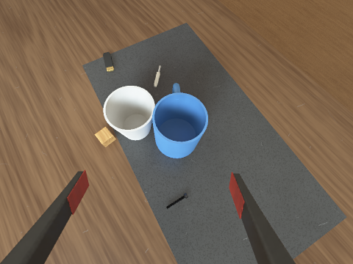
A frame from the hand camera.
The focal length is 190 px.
The cube located at (105, 136) appears at a camera distance of 32 centimetres.
By my estimate, the mug located at (179, 123) is 35 centimetres from the camera.
The actual distance between the point at (194, 251) and the cube located at (105, 136) is close to 22 centimetres.
Measured from the camera, the cup located at (129, 111) is 34 centimetres away.
The Euclidean distance from the cup located at (129, 111) to the bolt located at (177, 201) measures 17 centimetres.
The straight-line distance between the mug located at (179, 123) and the plug located at (157, 77) is 11 centimetres.
